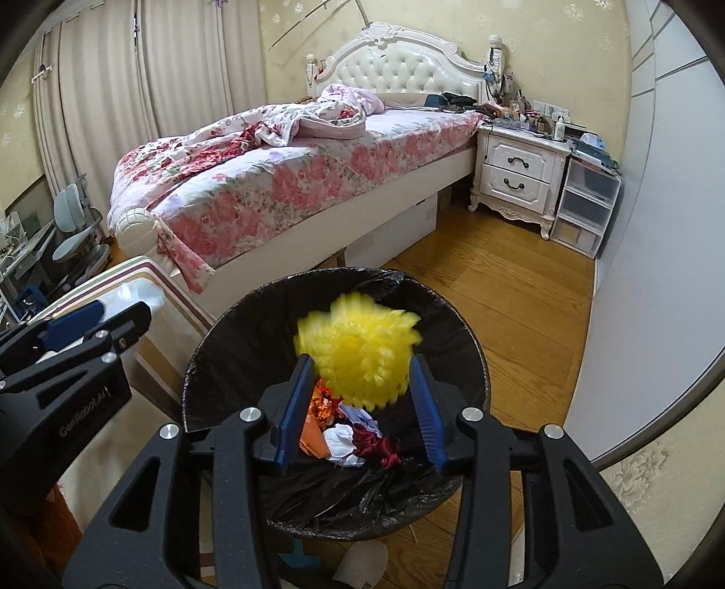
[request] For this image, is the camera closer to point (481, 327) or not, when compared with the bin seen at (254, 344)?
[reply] No
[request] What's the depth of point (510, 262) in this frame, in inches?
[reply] 48.0
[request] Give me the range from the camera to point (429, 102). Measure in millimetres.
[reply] 1343
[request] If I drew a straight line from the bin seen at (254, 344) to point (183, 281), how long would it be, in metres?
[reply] 0.324
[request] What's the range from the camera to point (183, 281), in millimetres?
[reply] 491
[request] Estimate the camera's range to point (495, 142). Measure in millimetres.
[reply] 1235
